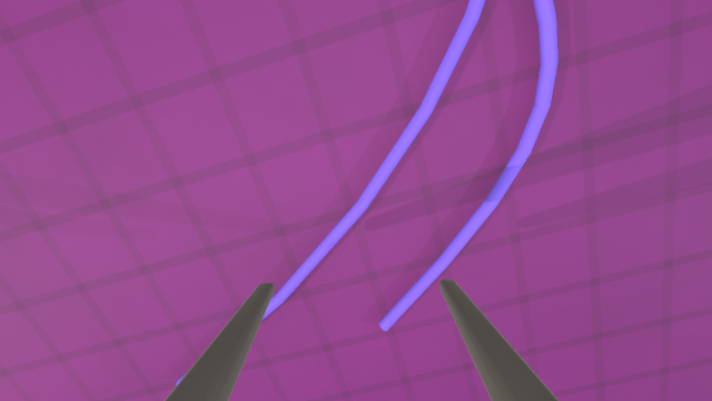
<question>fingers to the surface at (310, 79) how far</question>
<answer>9.0 centimetres</answer>
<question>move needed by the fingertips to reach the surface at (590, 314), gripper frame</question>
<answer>right by 13.1 centimetres, down by 3.9 centimetres and forward by 2.9 centimetres</answer>
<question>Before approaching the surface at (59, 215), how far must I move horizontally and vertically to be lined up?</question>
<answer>left by 14.7 centimetres and up by 2.0 centimetres</answer>
